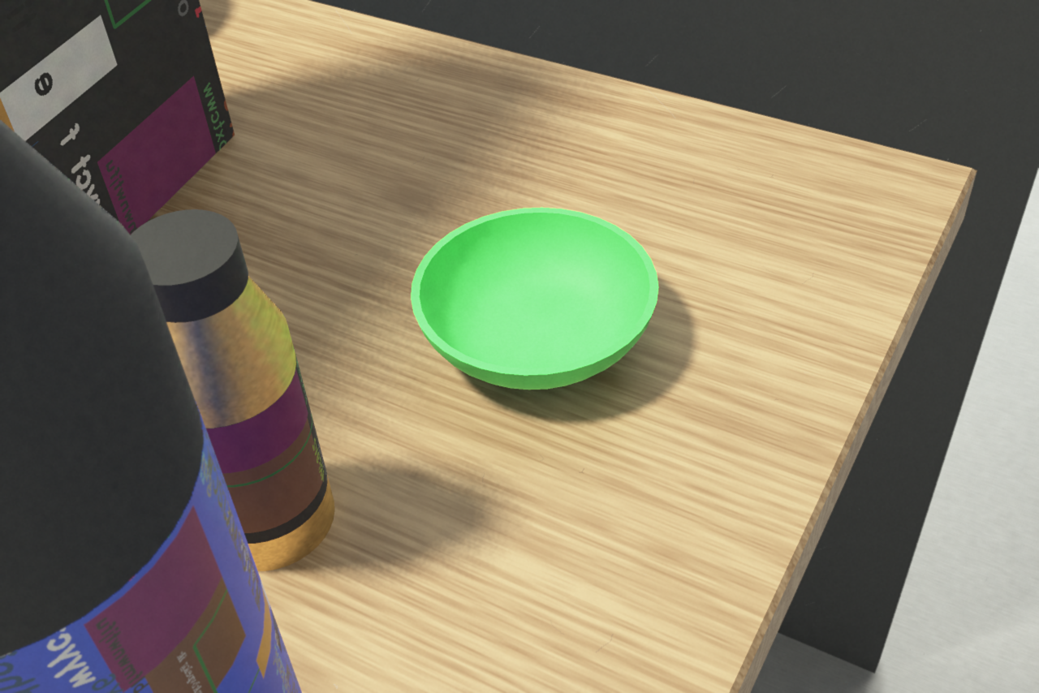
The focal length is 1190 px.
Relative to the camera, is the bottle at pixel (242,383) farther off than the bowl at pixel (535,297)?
Nope.

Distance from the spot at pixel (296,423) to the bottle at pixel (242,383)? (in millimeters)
31

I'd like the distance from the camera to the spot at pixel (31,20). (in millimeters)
412

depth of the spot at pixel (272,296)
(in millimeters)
463

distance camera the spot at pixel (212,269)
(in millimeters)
298

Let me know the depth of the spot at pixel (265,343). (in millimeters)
320

